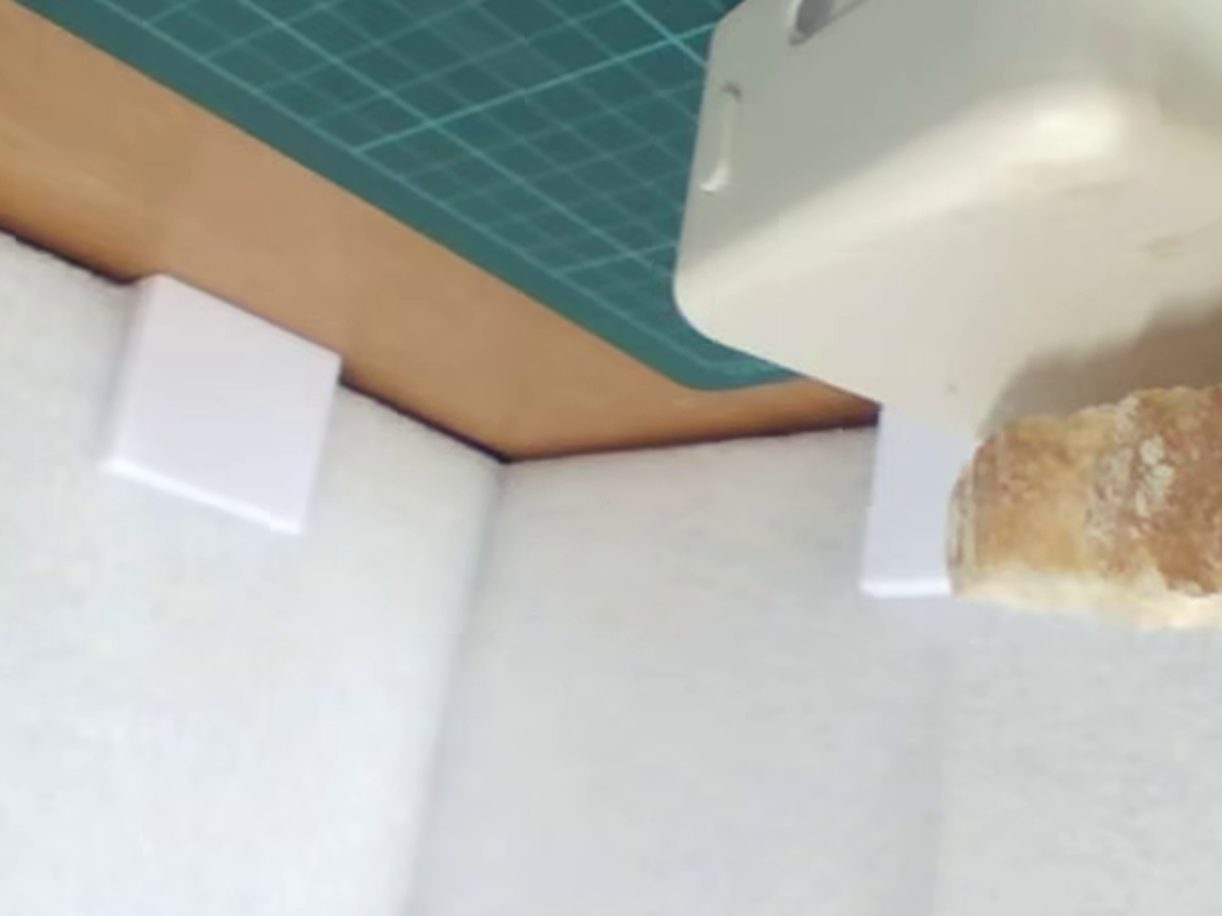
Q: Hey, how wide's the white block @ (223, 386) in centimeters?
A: 7.6 cm, roughly.
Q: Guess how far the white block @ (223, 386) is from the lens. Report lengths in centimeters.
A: About 49.7 cm.
